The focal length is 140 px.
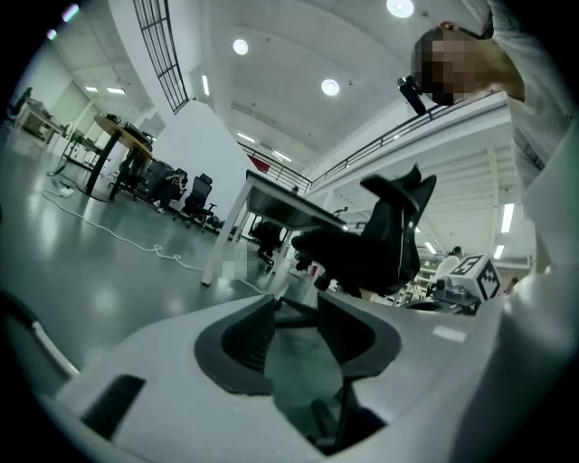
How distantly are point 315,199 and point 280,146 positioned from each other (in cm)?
495.5

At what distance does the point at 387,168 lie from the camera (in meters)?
2.05

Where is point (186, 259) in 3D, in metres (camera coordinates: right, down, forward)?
(-0.793, 0.227, 0.870)

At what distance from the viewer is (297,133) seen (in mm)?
6001

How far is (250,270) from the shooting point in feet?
4.63

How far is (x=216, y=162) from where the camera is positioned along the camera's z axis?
129.86 inches

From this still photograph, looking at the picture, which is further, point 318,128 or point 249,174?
point 318,128

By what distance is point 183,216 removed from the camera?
2754 millimetres

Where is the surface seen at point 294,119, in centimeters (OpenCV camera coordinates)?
(10.3, -504.4, 526.3)

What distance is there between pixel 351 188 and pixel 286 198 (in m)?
3.00

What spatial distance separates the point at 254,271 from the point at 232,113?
837.0 centimetres

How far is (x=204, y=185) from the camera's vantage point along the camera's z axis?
2582 millimetres

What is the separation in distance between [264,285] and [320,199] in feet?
12.34

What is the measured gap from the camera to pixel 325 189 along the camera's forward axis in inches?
155.18

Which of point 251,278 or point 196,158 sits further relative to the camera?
point 196,158

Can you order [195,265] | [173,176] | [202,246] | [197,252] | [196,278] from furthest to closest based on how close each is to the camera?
1. [173,176]
2. [202,246]
3. [197,252]
4. [195,265]
5. [196,278]

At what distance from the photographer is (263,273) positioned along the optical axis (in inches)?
59.95

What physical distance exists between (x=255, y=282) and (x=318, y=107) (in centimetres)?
634.6

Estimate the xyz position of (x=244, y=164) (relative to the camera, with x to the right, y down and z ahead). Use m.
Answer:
(-1.378, -1.916, 3.634)

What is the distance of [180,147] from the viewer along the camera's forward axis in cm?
283.3

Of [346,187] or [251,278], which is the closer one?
[251,278]

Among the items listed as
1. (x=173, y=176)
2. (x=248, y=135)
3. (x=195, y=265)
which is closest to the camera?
(x=195, y=265)

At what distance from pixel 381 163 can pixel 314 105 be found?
14.280 feet
